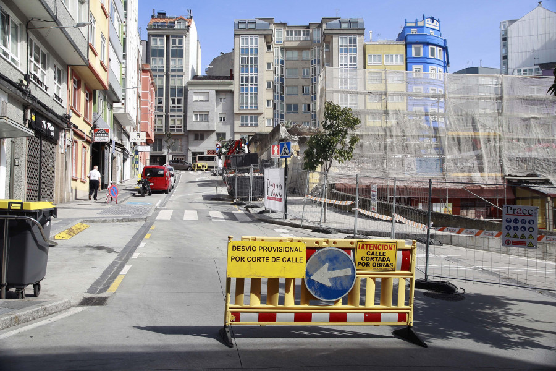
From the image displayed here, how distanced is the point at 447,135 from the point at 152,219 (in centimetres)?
1675

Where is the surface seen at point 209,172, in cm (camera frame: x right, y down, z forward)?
(-929, -171, 6394)

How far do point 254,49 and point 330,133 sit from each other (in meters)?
60.1

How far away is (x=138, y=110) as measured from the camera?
55.3 meters

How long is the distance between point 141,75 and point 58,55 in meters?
39.2

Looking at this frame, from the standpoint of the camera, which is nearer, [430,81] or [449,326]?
[449,326]

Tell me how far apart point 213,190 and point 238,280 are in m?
31.0

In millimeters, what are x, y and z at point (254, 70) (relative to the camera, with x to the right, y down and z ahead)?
(-3803, -18324, 75812)

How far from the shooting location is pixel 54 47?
1998 cm

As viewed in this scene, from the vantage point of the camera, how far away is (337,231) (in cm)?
1584

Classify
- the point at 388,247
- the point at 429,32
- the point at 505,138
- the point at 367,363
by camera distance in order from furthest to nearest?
the point at 429,32 > the point at 505,138 > the point at 388,247 > the point at 367,363

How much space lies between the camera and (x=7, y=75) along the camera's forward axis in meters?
14.6

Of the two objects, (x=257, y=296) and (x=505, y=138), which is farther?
(x=505, y=138)

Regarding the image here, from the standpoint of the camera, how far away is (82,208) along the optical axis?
64.7 ft

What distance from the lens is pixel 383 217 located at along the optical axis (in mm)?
12812

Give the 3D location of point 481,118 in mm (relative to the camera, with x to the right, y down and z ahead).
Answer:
(11102, -3656, 25859)

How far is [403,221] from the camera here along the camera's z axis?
12.0 meters

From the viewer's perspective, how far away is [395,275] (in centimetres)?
561

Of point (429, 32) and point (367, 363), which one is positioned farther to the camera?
point (429, 32)

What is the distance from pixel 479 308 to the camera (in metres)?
7.35

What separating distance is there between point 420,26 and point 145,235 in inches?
2623

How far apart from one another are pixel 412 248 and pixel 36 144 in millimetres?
16849

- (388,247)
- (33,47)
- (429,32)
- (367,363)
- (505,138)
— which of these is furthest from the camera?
(429,32)
